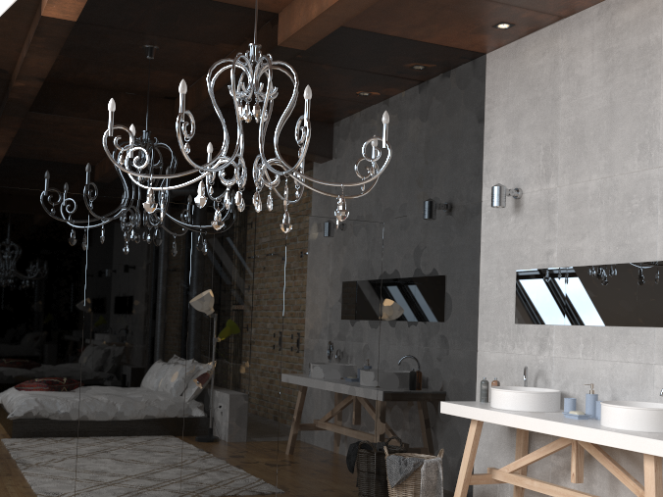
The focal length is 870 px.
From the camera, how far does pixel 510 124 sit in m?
6.38

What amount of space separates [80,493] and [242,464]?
105 cm

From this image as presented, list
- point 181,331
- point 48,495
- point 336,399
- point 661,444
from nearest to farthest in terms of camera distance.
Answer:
point 661,444 < point 48,495 < point 181,331 < point 336,399

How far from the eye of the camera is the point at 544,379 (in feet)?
19.0

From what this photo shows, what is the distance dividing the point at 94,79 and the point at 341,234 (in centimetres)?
193

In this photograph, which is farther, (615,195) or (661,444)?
(615,195)

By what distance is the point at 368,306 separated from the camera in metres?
6.15

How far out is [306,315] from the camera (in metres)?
5.94

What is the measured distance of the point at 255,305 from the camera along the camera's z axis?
5.79 m

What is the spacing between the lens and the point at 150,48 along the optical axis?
560 cm

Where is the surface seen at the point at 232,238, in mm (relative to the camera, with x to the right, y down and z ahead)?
(-653, -64, 5752)

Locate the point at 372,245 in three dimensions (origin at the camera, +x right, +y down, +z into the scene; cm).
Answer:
(29, -2, 620)

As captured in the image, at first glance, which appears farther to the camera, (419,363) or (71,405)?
(419,363)

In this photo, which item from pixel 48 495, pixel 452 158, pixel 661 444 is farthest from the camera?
pixel 452 158

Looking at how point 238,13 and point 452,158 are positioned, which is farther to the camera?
point 452,158

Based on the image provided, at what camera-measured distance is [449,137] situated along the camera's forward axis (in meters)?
6.54

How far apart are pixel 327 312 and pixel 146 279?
1279 mm

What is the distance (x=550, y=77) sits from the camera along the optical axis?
600 centimetres

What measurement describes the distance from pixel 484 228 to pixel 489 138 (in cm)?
68

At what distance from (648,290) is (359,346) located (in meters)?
2.00

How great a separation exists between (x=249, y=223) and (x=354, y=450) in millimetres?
1743

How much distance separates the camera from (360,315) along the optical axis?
20.1 feet

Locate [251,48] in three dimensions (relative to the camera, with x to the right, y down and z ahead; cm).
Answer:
(-42, -104, 459)
